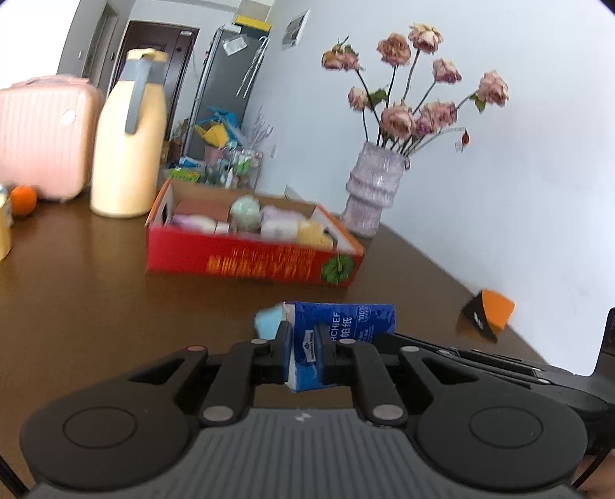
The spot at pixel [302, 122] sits sixty-five inches from the camera.
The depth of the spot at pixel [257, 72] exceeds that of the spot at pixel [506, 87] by eighty-six inches.
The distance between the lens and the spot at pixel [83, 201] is eighteen inches.
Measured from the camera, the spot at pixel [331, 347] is four inches away.
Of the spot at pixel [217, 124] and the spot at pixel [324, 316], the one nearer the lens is the spot at pixel [324, 316].
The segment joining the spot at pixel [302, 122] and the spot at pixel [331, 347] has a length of sixty-nine inches.
